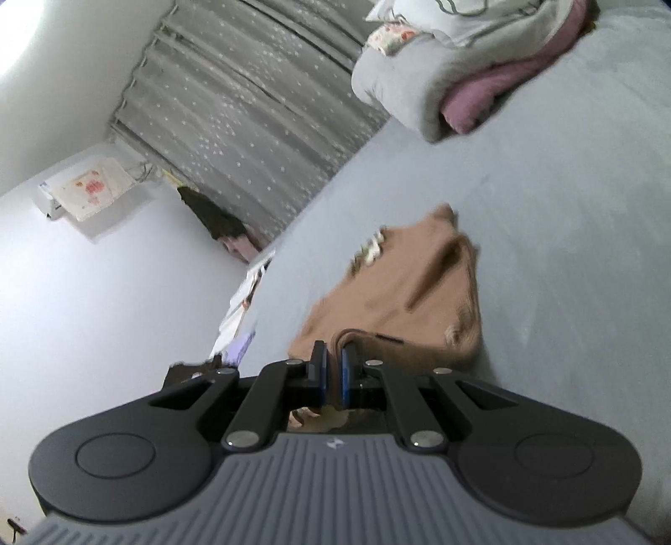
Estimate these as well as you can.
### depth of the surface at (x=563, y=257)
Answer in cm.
It's 21.9 cm away.

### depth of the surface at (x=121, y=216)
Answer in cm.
It's 222.4 cm away.

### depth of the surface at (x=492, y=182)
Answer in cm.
It's 38.0 cm away.

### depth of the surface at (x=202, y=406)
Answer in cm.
It's 6.7 cm away.

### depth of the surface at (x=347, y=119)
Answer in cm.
It's 230.8 cm away.

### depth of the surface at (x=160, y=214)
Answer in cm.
It's 255.9 cm away.

